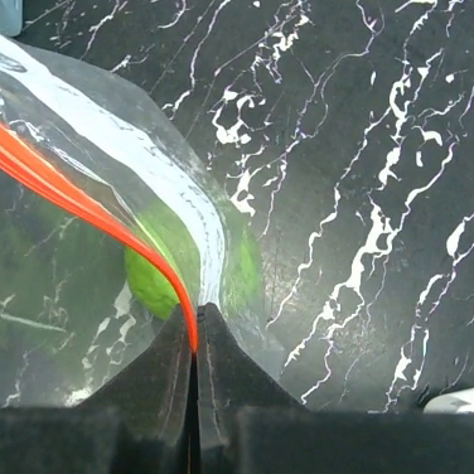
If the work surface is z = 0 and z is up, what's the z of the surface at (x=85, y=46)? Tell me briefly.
It's 0.0 cm up.
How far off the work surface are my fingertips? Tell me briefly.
I'd estimate 23.3 cm.
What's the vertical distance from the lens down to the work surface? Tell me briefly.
The camera is at 38.4 cm.
